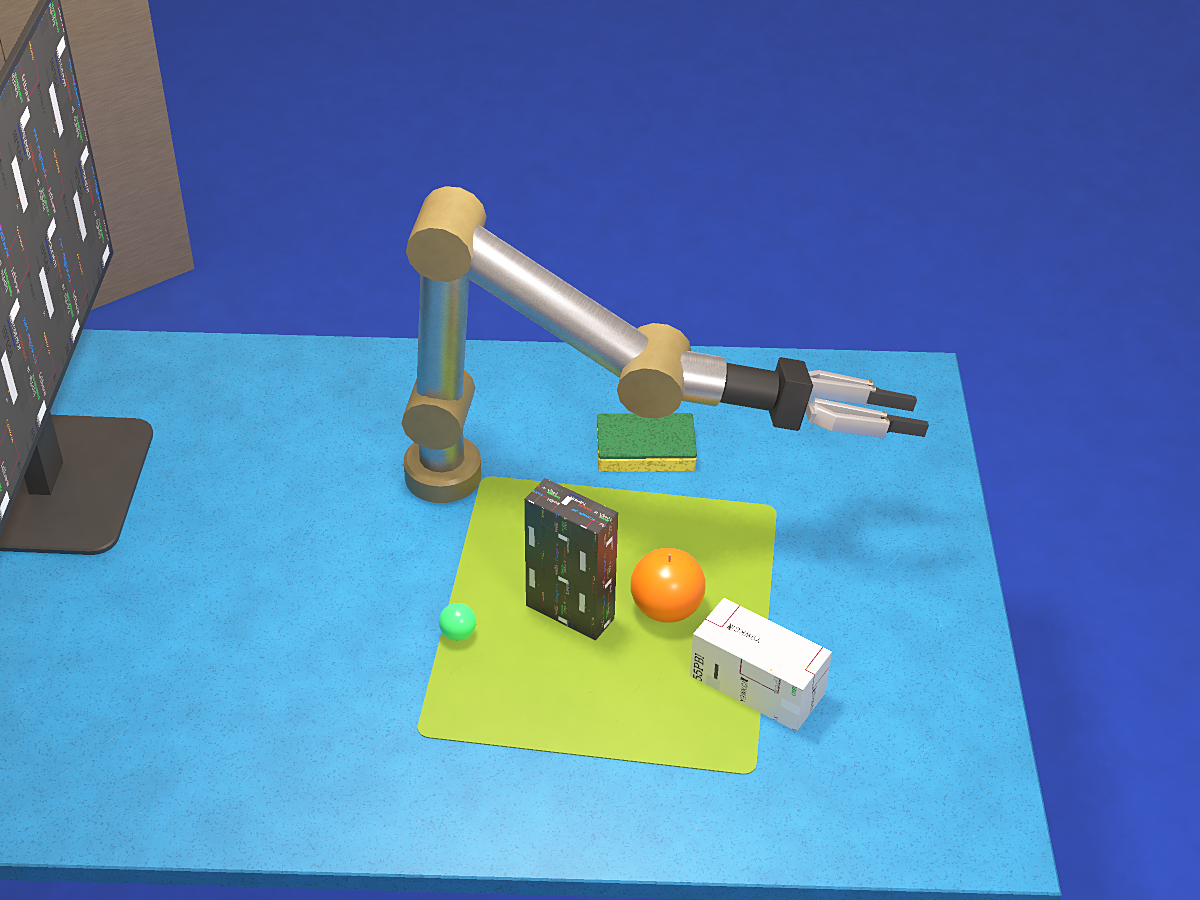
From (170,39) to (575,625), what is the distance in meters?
2.58

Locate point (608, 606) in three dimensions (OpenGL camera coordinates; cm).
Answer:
(0.9, -16.6, -188.3)

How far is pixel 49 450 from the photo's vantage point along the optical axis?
201.4cm

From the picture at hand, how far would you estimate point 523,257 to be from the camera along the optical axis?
181.6cm

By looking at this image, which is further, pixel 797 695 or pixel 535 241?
pixel 535 241

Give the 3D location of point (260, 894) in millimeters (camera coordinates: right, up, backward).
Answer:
(-459, -601, -2399)

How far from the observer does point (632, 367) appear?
1801 millimetres

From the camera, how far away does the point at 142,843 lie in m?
1.70

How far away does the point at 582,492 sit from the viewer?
205.5 centimetres

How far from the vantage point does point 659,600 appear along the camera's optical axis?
6.118 feet

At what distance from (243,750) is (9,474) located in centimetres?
38.8

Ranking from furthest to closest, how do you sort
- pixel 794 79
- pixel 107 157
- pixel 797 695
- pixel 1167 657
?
pixel 794 79 > pixel 107 157 > pixel 1167 657 > pixel 797 695

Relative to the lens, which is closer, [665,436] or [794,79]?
[665,436]

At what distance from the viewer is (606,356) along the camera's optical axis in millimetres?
1817

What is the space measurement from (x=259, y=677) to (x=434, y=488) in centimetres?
30.6

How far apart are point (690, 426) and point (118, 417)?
2.243 ft

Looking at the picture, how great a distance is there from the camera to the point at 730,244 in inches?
137.32

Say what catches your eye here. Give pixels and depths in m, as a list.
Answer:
- sponge [646,443]: 2.080 m
